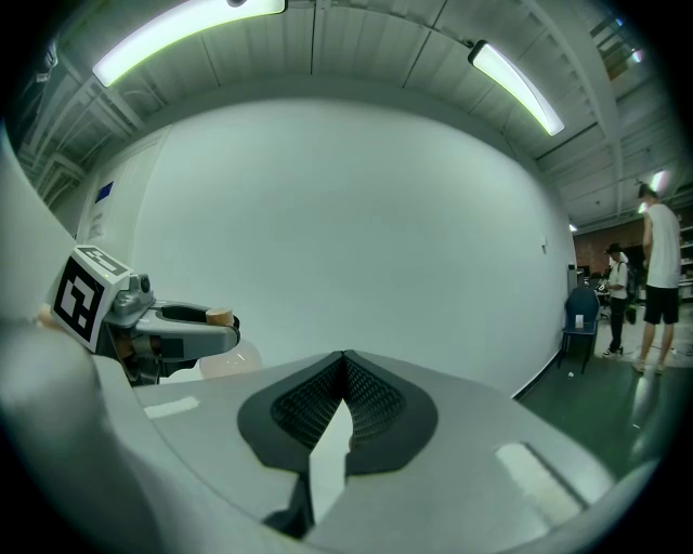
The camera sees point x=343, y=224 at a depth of 25 inches.
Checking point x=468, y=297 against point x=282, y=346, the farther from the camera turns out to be point x=468, y=297.
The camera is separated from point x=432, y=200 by 28 inches.
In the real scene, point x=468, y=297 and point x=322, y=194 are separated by 33 inches, point to point.
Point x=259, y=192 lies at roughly 23 inches from the camera.
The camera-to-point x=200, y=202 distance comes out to 22 inches.
